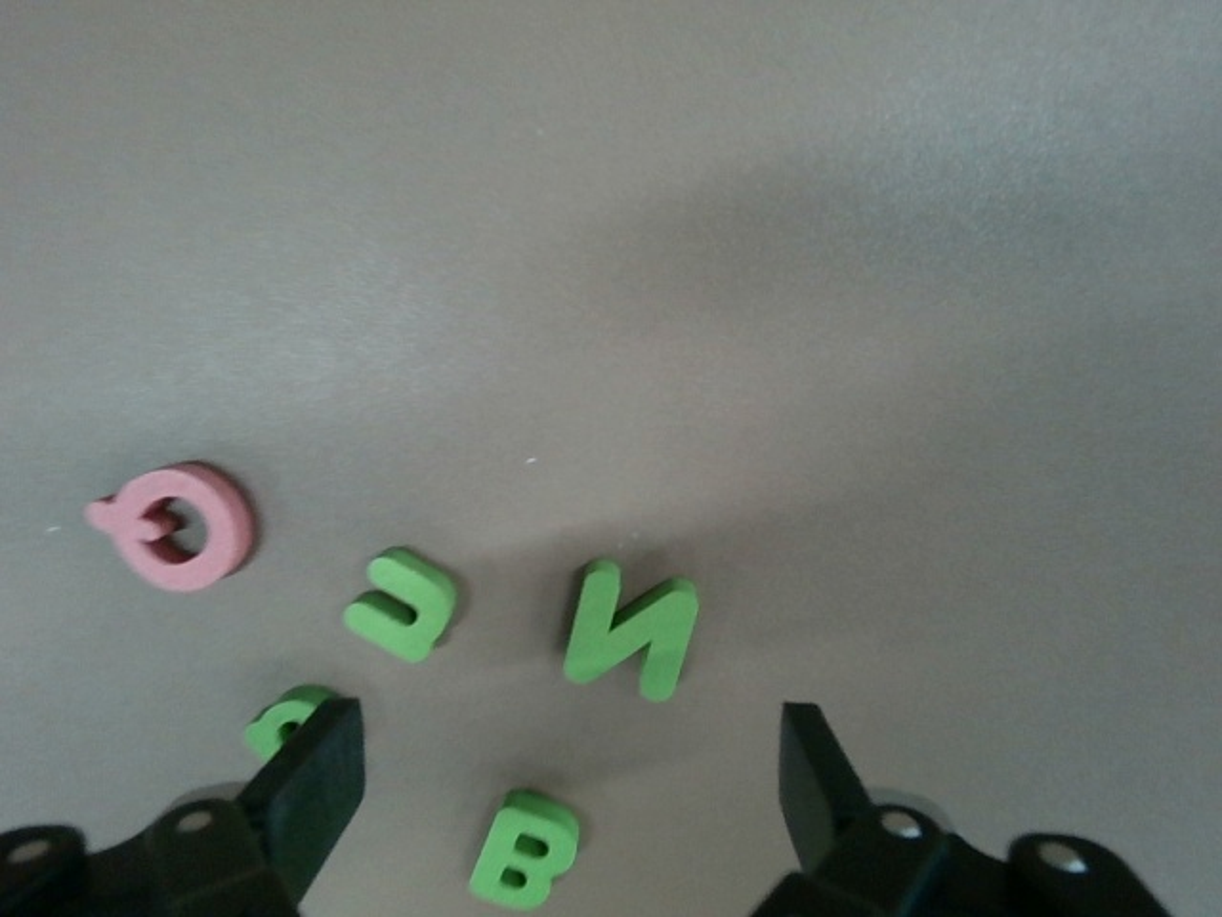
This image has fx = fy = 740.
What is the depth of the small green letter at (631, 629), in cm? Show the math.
Real size ≈ 3.0 cm
Endpoints: (576, 617), (688, 643)
Apparent size = √((688 - 576)² + (643 - 617)²) = 115 px
Distance from the camera = focal length · real size / apparent size = 740 · 3.0 / 115 = 19.3 cm
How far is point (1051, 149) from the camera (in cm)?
17.0
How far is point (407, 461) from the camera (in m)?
0.190
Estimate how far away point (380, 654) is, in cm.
20.3
